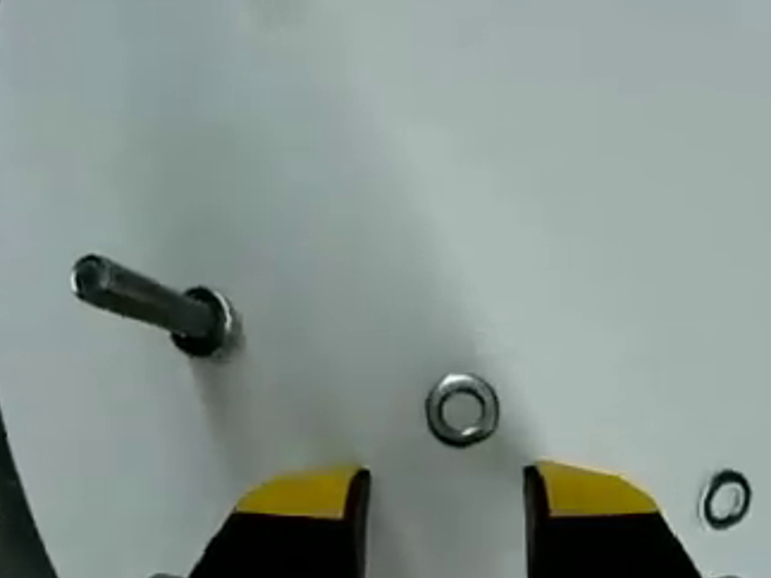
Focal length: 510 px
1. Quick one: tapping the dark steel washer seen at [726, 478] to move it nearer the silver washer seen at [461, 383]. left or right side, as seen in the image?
Right.
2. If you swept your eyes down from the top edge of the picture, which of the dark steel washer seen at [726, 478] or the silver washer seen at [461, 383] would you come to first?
The silver washer.
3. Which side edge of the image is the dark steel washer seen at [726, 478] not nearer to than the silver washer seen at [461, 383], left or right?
Left.
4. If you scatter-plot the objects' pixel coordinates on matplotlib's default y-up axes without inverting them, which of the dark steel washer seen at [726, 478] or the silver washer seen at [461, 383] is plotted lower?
The silver washer.
